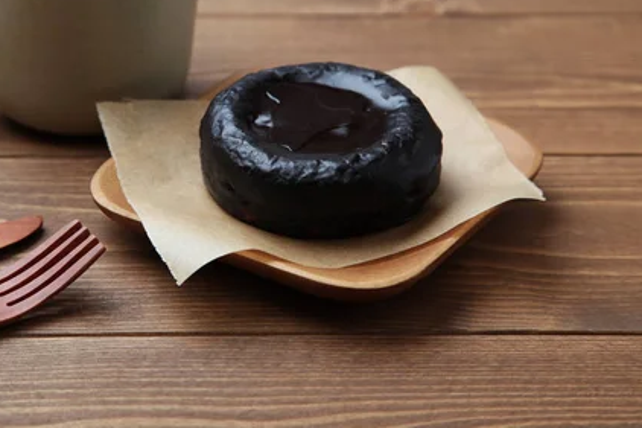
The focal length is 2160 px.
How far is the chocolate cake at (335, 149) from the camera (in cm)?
66.6
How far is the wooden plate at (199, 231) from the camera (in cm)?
64.6
